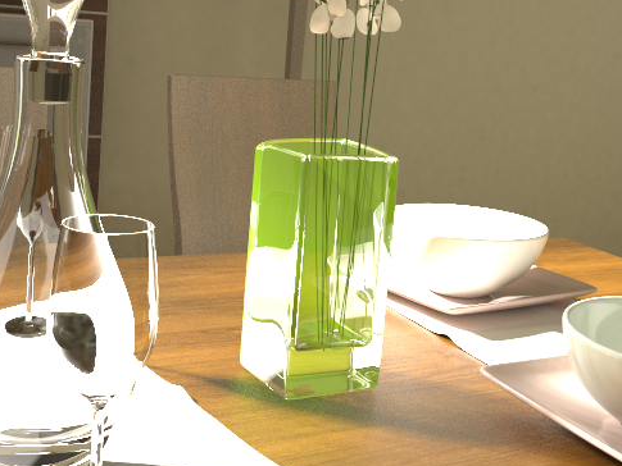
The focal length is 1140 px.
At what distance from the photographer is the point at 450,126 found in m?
4.56

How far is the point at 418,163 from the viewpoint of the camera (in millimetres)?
4530

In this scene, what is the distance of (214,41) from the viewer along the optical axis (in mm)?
4001

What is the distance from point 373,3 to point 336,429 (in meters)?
0.42

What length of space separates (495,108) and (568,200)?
2.02 ft

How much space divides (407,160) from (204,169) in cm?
245

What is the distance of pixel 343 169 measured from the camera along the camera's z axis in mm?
1123

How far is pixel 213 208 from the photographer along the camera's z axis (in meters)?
2.12

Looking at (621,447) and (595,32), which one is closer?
(621,447)

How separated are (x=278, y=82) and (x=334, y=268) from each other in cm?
112

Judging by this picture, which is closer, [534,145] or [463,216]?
[463,216]

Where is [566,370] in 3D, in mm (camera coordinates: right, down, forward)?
(276, 150, 1217)

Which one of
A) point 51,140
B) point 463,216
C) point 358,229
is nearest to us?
point 51,140

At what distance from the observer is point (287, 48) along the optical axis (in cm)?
380

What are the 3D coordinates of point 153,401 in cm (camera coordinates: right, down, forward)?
(-15, 16, 112)

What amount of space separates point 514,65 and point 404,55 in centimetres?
55

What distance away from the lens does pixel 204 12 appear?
13.0 feet

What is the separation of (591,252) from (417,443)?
98 cm

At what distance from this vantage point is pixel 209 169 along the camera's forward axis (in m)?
2.13

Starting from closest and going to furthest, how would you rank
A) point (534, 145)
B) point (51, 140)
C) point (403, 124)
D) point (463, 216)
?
point (51, 140) → point (463, 216) → point (403, 124) → point (534, 145)

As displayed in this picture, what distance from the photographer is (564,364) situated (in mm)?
1224

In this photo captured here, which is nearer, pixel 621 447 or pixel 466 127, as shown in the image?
pixel 621 447

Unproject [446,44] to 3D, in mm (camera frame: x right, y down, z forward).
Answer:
(539, -751, 4464)
